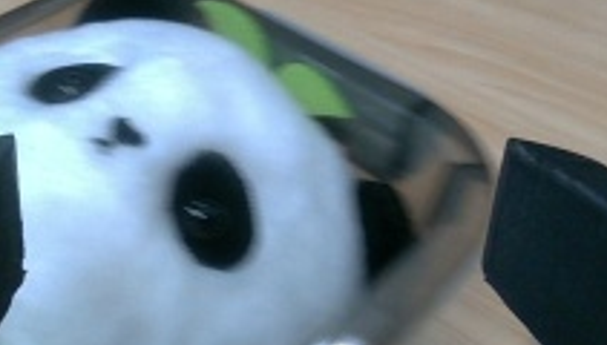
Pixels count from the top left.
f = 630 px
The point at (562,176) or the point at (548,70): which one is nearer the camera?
The point at (562,176)
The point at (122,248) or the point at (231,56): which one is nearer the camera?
The point at (122,248)
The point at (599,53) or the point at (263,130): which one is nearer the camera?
The point at (263,130)
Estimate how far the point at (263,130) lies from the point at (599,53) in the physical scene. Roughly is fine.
30 cm
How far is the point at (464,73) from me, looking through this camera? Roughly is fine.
38 cm
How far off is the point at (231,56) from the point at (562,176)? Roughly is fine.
10 cm
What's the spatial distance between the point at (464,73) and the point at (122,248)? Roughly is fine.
29 cm
